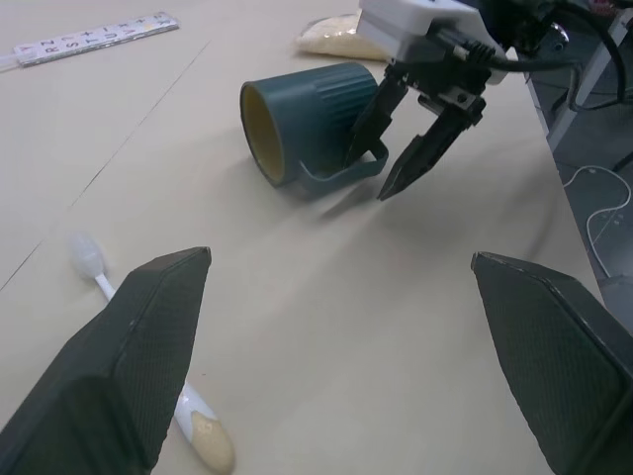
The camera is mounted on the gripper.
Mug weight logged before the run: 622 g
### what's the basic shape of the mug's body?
roughly a cylinder

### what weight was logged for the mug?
622 g

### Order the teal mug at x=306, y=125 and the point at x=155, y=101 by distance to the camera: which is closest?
the teal mug at x=306, y=125

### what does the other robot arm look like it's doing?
gripping or moving a mug by its handle

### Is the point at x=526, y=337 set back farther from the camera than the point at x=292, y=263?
no

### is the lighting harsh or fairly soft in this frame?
The lighting is fairly soft, with only faint, blurry shadows on the table.

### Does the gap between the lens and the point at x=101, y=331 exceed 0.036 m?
yes

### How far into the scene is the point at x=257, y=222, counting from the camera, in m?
0.298 m

